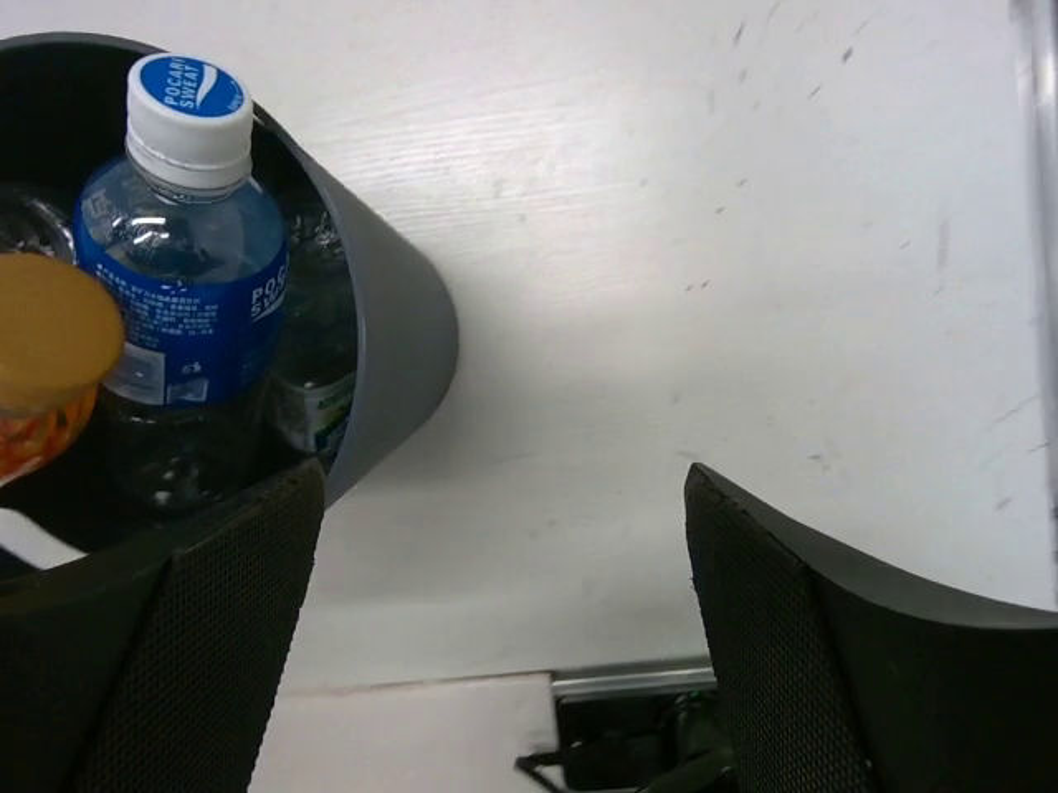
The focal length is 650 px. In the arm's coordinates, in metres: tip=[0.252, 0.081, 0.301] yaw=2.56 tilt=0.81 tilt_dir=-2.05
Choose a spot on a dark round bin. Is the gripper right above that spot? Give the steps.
Dark round bin: pixel (60, 78)
Where the gripper would land: (568, 394)
Error right in the picture ~ -0.155 m
Error up in the picture ~ 0.118 m
Picture right, in the arm's axes = (cos(yaw), sin(yaw)) = (cos(2.56), sin(2.56)) = (-0.836, 0.549)
Picture up, in the arm's axes = (-sin(yaw), cos(yaw)) = (-0.549, -0.836)
Move = error right * picture right + error up * picture up = -0.155 * (-0.836, 0.549) + 0.118 * (-0.549, -0.836) = (0.065, -0.184) m
New position = tip + move = (0.252, 0.081) + (0.065, -0.184) = (0.317, -0.103) m
Length of the move = sqrt(0.065**2 + (-0.184)**2) = 0.195 m
Lined up (within 0.02 m)? 0.195 >= 0.02, so no
